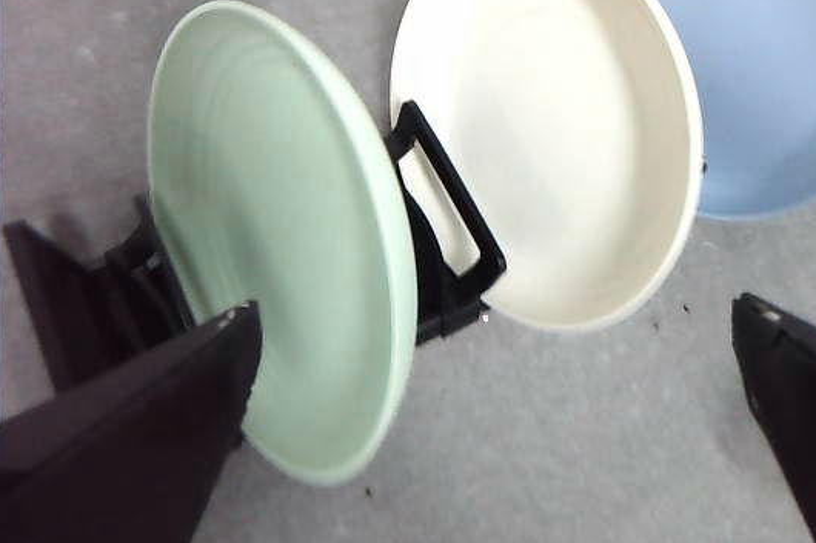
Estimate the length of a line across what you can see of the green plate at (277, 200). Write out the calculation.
Actual size ≈ 18.7 cm
Edge pixels: (199, 8), (376, 448)
Size in pixels = √((376 − 199)² + (448 − 8)²) = 474 px
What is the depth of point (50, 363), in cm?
29.8
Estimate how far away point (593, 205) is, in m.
0.325
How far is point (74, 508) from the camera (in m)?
0.082
